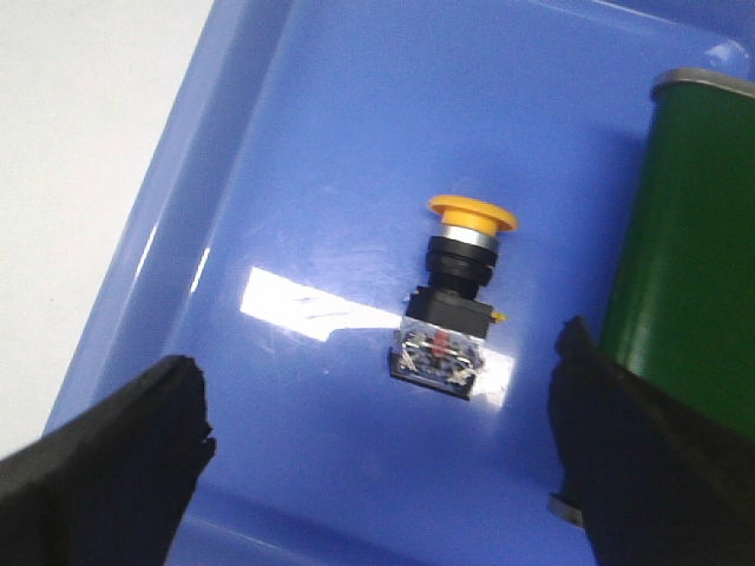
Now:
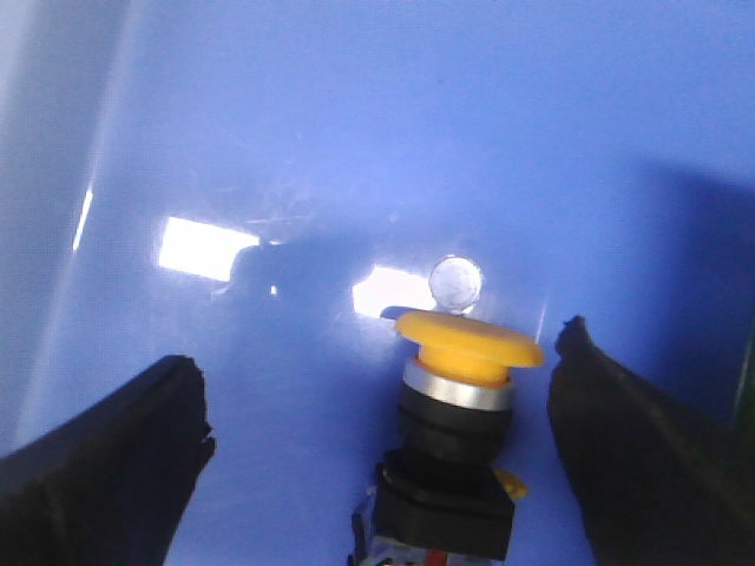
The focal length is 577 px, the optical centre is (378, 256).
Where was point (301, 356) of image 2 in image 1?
[368, 230]
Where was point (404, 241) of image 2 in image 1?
[440, 163]
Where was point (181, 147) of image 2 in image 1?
[306, 98]
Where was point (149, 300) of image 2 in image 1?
[278, 187]
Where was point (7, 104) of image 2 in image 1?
[220, 56]
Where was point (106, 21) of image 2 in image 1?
[272, 21]
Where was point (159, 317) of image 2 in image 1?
[283, 198]
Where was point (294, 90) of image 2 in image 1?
[377, 68]
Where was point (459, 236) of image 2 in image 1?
[477, 163]
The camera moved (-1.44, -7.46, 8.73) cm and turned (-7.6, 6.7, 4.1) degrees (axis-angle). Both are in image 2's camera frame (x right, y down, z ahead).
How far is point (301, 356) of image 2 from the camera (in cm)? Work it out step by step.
Match in image 1: (368, 230)
Lens distortion: small
Corrected for the turn = (368, 230) rotated by (7.6, -6.7, -4.1) degrees = (295, 155)
Disparity in y = 155 - 356 = -201 px
Pixels from centre = 155 - 256 = -101 px
Depth = (focal length * move down - pixels from centre * move ahead) / disparity = (577 * (-7.46) - (-101) * 8.73) / (-201) = (-4304.42 - (-881.73)) / (-201) = -3422.69 / (-201) = 17.0 cm
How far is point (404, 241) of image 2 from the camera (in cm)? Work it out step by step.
Match in image 1: (440, 163)
Lens distortion: small
Corrected for the turn = (440, 163) rotated by (7.6, -6.7, -4.1) degrees = (363, 81)
Disparity in y = 81 - 241 = -160 px
Pixels from centre = 81 - 256 = -175 px
Depth = (focal length * move down - pixels from centre * move ahead) / disparity = (577 * (-7.46) - (-175) * 8.73) / (-160) = (-4304.42 - (-1527.75)) / (-160) = -2776.67 / (-160) = 17.4 cm
